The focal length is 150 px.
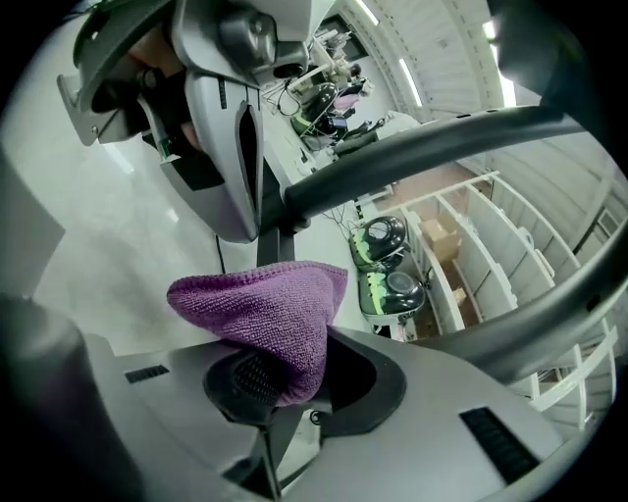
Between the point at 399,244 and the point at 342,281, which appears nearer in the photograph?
the point at 342,281

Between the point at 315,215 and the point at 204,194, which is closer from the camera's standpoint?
the point at 204,194

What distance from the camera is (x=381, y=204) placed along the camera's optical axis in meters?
2.676

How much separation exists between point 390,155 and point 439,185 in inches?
127.74

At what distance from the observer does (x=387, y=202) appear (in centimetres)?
262.0

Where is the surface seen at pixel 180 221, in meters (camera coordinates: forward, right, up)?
(0.180, -0.197, 0.048)

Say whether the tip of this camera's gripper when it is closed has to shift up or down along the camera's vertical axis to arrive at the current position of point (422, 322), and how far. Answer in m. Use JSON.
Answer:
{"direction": "down", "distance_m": 0.665}

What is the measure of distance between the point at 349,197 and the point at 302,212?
0.059 metres

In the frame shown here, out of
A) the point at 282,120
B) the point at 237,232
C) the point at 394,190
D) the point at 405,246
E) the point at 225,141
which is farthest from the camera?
the point at 394,190

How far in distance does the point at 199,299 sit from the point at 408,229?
1946 millimetres

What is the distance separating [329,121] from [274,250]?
1.163 meters

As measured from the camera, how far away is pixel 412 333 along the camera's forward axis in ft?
4.043

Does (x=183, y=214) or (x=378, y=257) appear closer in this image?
(x=183, y=214)

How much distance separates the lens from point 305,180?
0.171m

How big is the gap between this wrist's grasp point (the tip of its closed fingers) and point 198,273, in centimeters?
17.7

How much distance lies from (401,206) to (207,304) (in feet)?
6.122

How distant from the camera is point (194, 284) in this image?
0.213ft

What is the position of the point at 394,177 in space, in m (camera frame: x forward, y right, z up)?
(0.138, 0.091, 0.081)

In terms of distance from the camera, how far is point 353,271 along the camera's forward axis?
987 millimetres

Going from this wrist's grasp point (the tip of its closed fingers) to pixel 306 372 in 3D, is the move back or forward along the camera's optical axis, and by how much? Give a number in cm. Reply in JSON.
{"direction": "back", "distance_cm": 4.4}

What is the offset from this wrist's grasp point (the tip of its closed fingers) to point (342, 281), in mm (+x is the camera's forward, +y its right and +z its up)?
(12, 34, 29)

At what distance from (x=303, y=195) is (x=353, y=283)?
2.703 ft

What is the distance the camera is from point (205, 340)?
0.161 meters

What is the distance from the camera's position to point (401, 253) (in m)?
1.037

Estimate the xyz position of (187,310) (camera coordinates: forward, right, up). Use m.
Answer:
(0.060, -0.062, -0.029)

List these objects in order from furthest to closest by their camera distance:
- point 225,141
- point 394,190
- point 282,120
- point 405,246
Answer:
1. point 394,190
2. point 405,246
3. point 282,120
4. point 225,141

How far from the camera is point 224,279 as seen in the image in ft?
0.226
